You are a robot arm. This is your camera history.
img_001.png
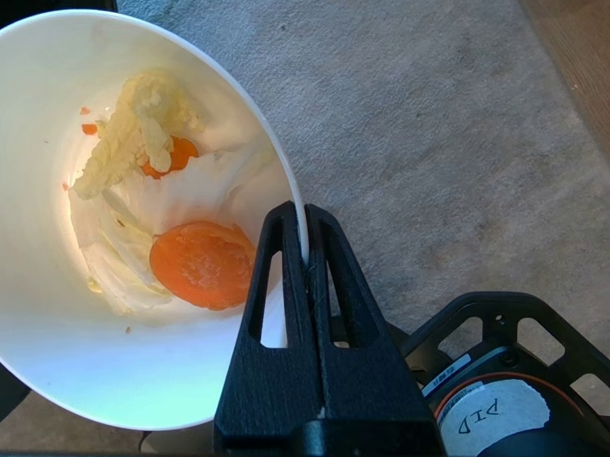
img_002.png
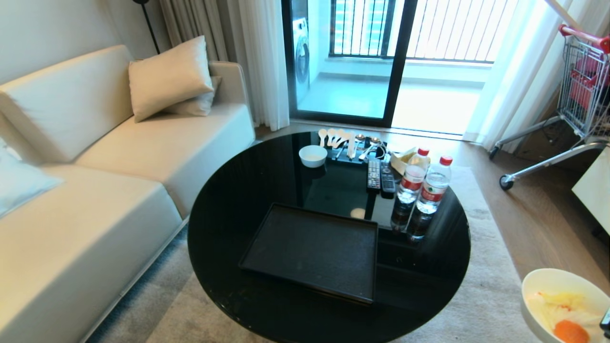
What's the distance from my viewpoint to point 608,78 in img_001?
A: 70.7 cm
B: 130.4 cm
A
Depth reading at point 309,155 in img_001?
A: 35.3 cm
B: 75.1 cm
B
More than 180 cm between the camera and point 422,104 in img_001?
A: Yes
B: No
B
